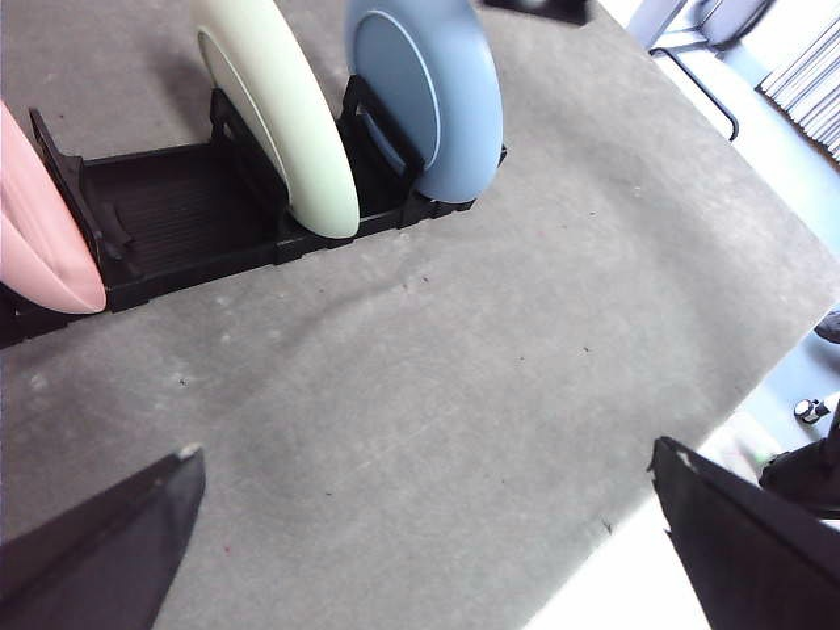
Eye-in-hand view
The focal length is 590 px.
Estimate how far the rack at (x=172, y=211) sits to the left or right of the gripper tips. Report lengths in meters. A rough figure will do.
left 0.19 metres
how far till the fingertips are even with the rack at (x=172, y=211)
Report lengths in meters. A rough figure will do.
0.34 metres
